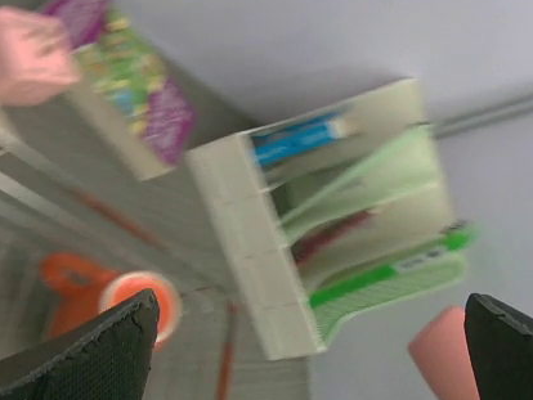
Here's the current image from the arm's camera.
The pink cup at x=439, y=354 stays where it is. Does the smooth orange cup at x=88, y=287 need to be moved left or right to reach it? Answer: Right.
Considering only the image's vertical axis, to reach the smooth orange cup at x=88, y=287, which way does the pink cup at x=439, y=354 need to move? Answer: Up.
